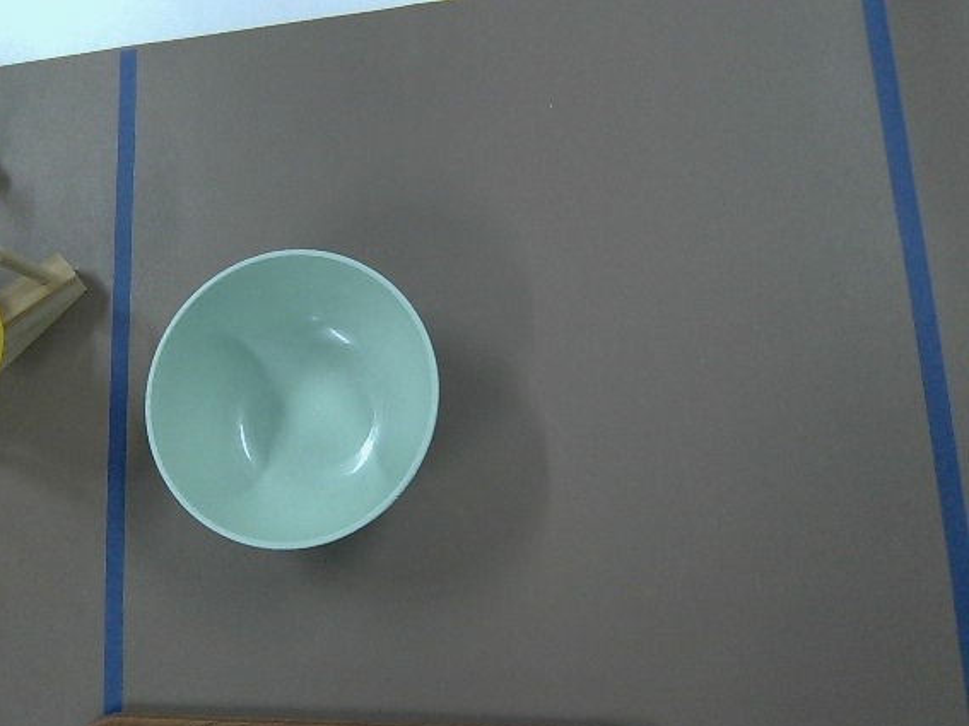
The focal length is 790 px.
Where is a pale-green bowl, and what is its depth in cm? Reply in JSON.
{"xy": [291, 398], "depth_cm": 40.4}
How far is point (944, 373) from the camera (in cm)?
36.2
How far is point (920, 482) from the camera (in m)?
0.36
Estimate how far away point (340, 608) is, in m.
0.39
